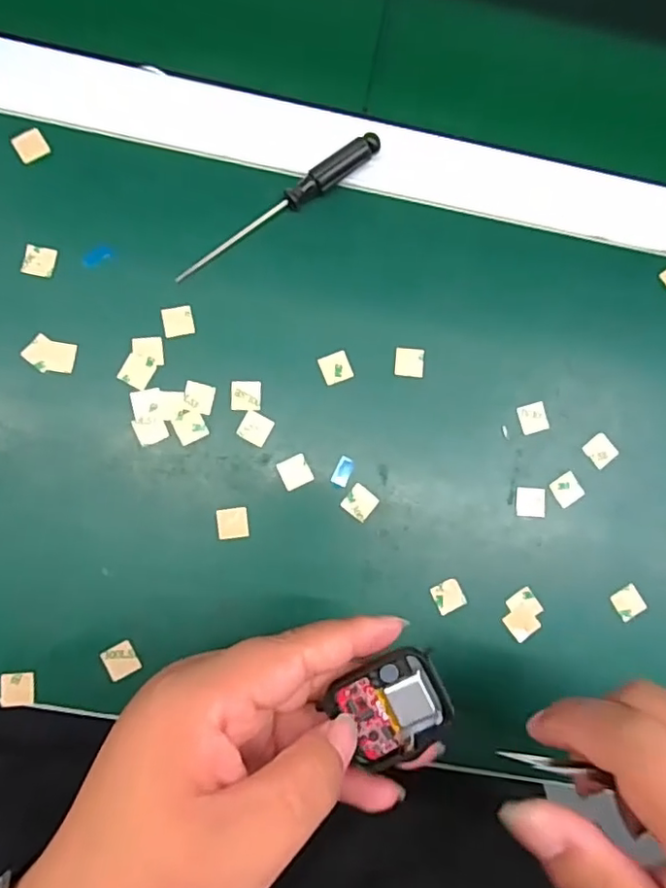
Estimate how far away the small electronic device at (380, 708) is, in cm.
22.3
